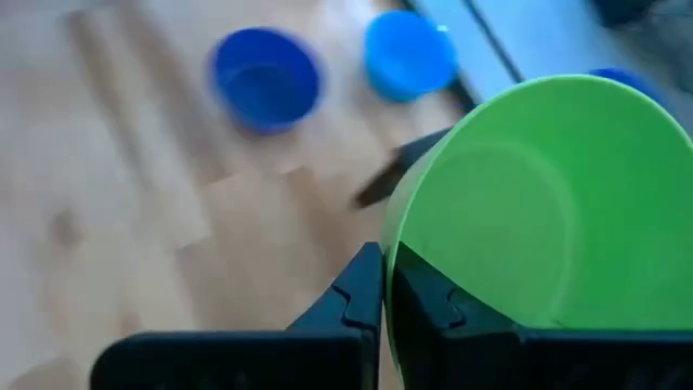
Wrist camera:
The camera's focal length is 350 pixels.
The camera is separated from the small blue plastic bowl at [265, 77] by 16.2 inches.
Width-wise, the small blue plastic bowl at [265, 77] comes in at 4.2 inches.
